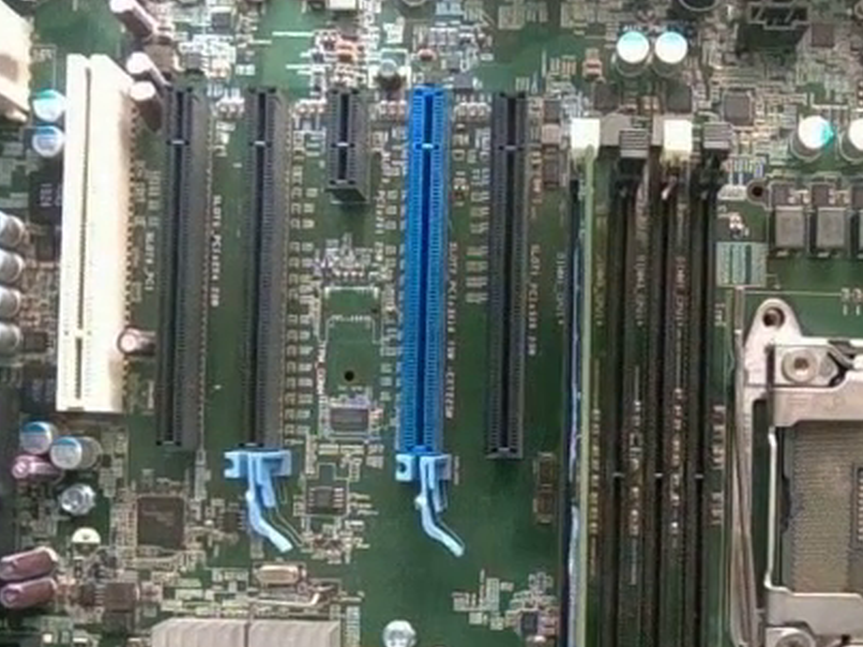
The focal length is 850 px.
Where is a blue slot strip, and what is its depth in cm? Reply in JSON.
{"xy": [425, 463], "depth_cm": 20.0}
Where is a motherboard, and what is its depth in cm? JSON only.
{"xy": [667, 339], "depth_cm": 21.2}
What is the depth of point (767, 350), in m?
0.211
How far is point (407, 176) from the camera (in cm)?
20.7
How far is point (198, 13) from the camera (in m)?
0.216
